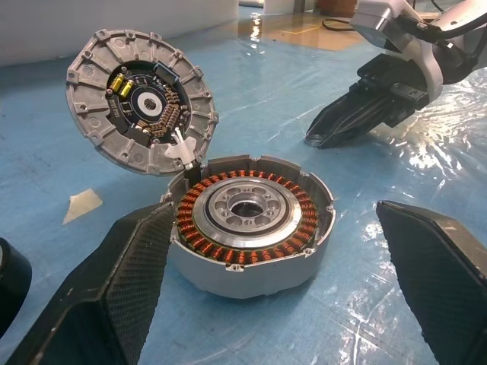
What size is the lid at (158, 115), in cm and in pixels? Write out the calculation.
Actual size ~ 8.6 cm
Endpoints: (77, 56), (206, 150)
Size in pixels = sqrt((206 - 77)**2 + (150 - 56)**2) = 160 px
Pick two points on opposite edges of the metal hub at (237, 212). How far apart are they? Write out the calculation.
Actual size ~ 5.7 cm
Endpoints: (193, 212), (300, 212)
Size in pixels = 300 - 193 = 107 px
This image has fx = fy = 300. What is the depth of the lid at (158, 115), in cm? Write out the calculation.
Distance from the camera = focal length * actual size / size in pixels = 300 * 8.6 / 160 = 16.1 cm
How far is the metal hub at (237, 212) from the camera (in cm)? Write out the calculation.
Distance from the camera = focal length * actual size / size in pixels = 300 * 5.7 / 107 = 16.0 cm
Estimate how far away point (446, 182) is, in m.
0.244
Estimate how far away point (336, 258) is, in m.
0.179
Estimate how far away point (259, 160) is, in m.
0.194
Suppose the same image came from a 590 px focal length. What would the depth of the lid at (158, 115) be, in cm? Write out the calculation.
Distance from the camera = focal length * actual size / size in pixels = 590 * 8.6 / 160 = 31.7 cm
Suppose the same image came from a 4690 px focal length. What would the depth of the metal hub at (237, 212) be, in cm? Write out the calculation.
Distance from the camera = focal length * actual size / size in pixels = 4690 * 5.7 / 107 = 249.8 cm
